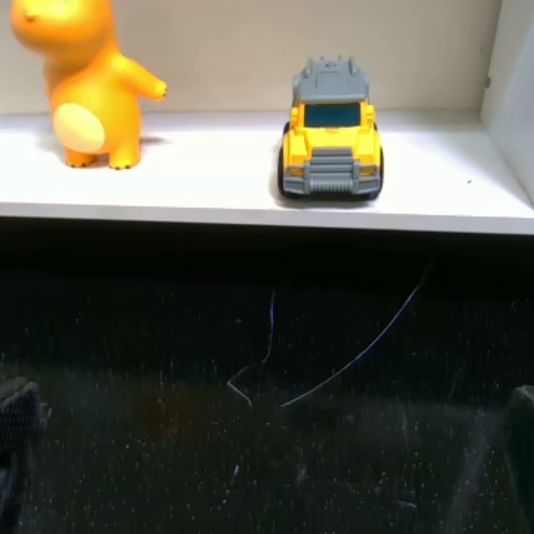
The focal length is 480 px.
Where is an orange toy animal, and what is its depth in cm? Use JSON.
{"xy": [97, 82], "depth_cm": 32.7}
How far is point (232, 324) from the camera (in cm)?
34.8
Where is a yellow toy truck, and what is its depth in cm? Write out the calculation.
Pixel: (331, 165)
Endpoints: (285, 129), (377, 129)
Size in the image = 377 - 285 = 92 px
True size ≈ 5.3 cm
Depth = focal length · true size / size in the image = 480 · 5.3 / 92 = 27.7 cm
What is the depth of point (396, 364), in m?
0.304
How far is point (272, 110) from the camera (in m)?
0.461
